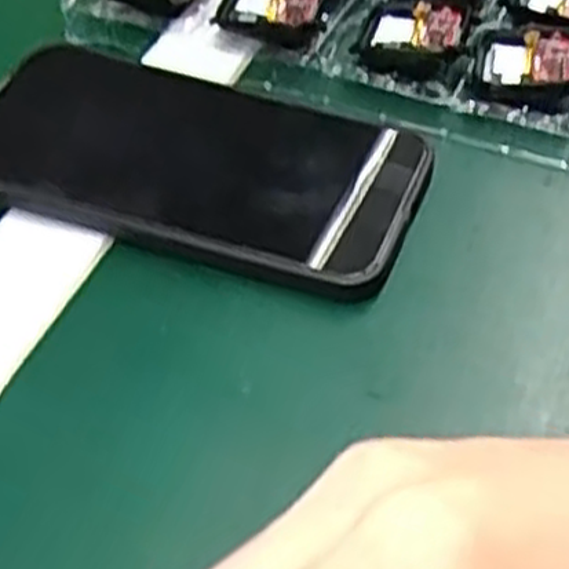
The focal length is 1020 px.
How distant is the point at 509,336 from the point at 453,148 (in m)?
0.091

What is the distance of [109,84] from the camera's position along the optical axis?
0.402 meters

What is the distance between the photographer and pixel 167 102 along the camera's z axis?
395 mm

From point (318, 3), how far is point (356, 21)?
18 millimetres

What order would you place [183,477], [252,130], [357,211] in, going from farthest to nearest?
[252,130] → [357,211] → [183,477]

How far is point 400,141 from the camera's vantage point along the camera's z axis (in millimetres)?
371

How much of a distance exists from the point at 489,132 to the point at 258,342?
0.125 meters

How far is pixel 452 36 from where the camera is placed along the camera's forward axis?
1.315 feet

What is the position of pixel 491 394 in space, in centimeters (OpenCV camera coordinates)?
(6.4, 3.4, 31.0)

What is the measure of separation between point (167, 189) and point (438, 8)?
5.48 inches

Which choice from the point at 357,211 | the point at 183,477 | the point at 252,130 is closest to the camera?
the point at 183,477

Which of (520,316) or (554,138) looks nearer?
(520,316)

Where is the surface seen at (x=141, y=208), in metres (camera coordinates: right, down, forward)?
(-0.047, -0.026, 0.357)

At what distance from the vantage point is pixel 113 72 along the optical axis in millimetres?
405

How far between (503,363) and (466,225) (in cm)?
6.3

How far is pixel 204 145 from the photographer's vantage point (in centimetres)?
38.0

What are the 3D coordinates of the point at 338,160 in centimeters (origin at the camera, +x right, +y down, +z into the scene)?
(2.0, -4.4, 36.6)

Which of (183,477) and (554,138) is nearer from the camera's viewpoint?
(183,477)

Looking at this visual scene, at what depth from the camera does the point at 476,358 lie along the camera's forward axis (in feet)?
1.049

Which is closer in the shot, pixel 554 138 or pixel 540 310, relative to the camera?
pixel 540 310

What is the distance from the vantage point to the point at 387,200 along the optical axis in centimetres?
34.9

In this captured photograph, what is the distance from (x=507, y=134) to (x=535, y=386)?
0.110 meters

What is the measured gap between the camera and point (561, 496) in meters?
0.212
